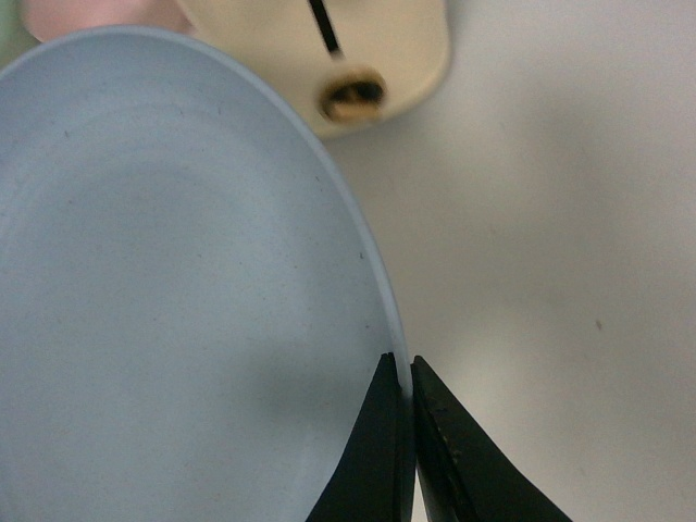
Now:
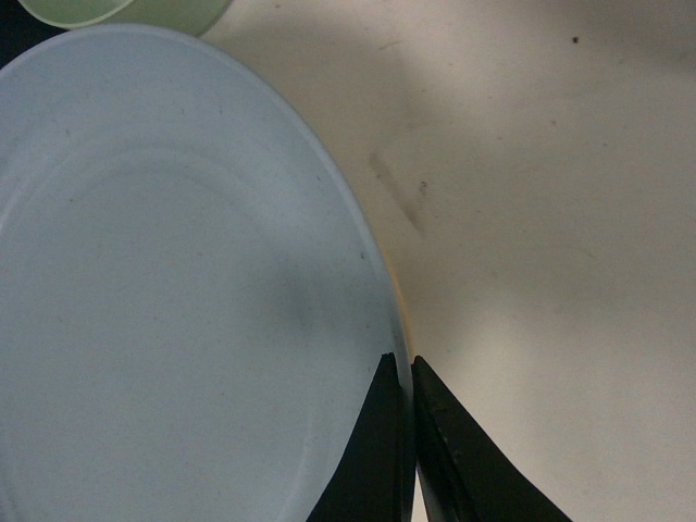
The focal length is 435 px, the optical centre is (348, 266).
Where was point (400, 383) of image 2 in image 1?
on the gripper
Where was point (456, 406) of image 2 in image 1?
on the gripper
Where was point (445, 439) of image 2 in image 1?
on the gripper
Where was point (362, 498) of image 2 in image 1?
on the gripper
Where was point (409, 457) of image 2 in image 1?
on the gripper
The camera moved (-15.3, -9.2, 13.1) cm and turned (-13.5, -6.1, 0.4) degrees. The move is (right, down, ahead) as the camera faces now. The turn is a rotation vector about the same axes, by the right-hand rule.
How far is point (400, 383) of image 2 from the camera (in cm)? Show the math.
Same point in image 1: it moves with the camera, so can't triangulate
Estimated depth ≈ 9.0 cm
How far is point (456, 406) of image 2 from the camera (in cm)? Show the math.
Same point in image 1: it moves with the camera, so can't triangulate
Estimated depth ≈ 8.1 cm
